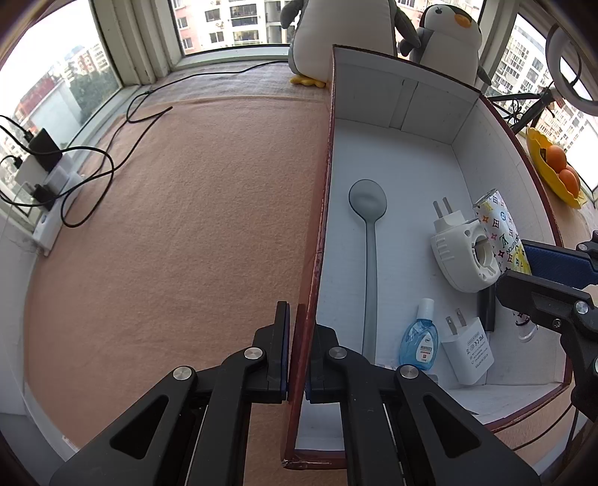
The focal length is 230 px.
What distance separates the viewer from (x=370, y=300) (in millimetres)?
170

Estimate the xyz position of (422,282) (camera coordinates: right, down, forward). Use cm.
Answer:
(11.1, 2.9, 17.5)

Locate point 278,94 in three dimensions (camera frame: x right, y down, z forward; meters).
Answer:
(-0.024, -0.234, 0.292)

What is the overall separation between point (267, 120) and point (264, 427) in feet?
1.062

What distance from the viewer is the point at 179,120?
27.3 cm

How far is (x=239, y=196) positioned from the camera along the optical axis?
0.211m

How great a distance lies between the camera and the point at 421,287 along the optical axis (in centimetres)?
17.4

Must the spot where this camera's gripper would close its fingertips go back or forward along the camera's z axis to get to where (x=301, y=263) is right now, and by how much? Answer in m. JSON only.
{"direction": "forward", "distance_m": 0.054}

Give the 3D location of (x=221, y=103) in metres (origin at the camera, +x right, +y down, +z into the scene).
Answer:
(-0.110, -0.220, 0.286)

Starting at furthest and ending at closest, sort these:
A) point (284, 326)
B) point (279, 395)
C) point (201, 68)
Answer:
point (201, 68)
point (284, 326)
point (279, 395)

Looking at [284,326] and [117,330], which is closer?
[284,326]

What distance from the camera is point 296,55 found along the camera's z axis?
0.270 metres

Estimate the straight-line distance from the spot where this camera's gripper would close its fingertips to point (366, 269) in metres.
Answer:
0.079

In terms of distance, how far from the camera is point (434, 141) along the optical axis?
25.3cm

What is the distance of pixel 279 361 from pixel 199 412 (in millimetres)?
35

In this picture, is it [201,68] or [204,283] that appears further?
[201,68]

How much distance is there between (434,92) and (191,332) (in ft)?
1.165

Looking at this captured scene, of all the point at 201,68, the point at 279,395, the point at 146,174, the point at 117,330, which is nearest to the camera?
the point at 279,395

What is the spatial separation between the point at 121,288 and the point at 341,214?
0.724ft

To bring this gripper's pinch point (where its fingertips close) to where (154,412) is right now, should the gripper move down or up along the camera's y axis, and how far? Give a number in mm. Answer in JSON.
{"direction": "down", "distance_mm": 17}

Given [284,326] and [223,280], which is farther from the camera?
[223,280]

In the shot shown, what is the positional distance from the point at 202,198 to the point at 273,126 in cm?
12.9

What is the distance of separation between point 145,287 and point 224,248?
3.30 inches

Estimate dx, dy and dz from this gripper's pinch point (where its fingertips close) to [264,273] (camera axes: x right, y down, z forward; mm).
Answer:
(-23, -15, 51)

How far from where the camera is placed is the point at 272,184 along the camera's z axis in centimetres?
21.6

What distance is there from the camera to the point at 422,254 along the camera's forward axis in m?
0.185

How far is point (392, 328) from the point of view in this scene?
16.1 cm
